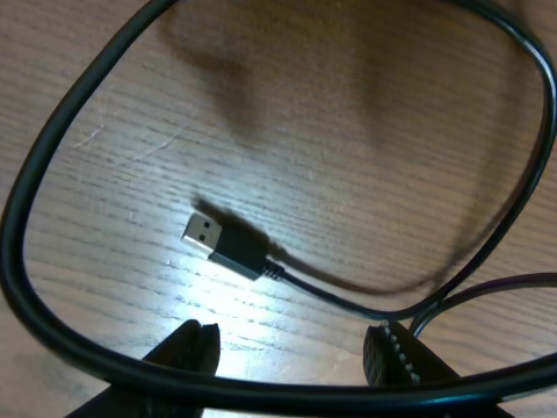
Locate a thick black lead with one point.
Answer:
[23, 197]

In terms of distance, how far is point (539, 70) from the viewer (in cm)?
13.2

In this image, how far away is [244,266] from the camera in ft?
0.480

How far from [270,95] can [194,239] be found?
0.200 ft

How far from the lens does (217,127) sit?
136mm

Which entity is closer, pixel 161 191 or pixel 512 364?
pixel 161 191

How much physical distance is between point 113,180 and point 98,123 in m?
0.021

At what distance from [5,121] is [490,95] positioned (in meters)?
0.172

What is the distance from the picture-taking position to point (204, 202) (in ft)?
0.483

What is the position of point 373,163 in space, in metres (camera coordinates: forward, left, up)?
(0.144, -0.036, 0.018)

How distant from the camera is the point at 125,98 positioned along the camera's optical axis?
13.1 centimetres

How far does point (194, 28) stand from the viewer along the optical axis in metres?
0.123

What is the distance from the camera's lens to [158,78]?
0.422 ft

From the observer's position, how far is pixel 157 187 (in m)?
0.144

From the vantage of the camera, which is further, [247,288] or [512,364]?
[512,364]

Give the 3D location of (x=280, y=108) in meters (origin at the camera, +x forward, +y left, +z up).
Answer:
(0.134, -0.001, 0.036)

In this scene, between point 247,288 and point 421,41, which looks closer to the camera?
point 421,41

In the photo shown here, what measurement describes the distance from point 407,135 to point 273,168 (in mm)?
52
